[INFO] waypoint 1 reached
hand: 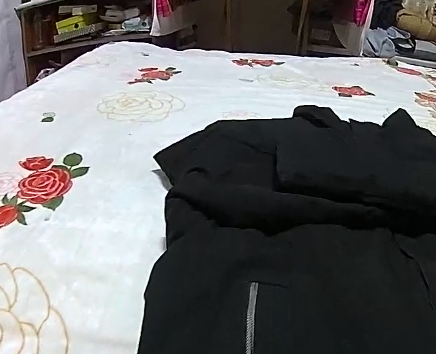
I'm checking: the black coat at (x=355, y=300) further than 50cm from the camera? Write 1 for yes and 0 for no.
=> 0
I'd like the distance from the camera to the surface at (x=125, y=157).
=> roughly 59.4cm
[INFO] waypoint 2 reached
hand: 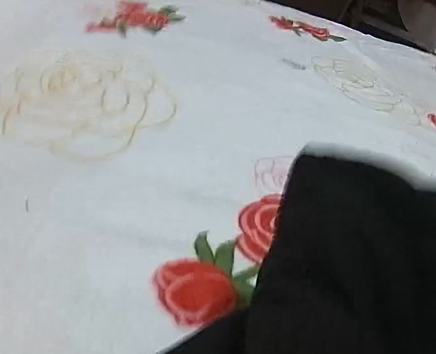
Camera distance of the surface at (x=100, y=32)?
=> roughly 49.3cm
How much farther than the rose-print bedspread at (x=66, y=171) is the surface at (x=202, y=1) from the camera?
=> roughly 43.2cm
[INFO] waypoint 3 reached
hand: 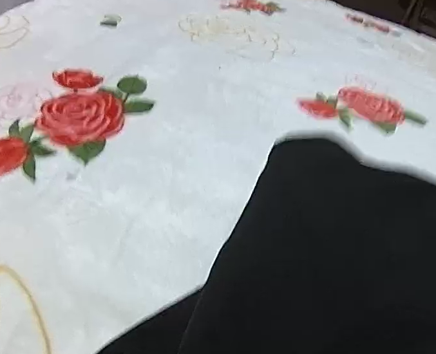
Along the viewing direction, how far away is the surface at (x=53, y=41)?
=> roughly 44.0cm
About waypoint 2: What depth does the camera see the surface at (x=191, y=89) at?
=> roughly 41.2cm
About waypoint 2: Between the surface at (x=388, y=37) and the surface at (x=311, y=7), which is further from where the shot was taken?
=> the surface at (x=311, y=7)
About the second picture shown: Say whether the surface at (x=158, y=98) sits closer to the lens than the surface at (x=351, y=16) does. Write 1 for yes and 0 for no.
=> 1
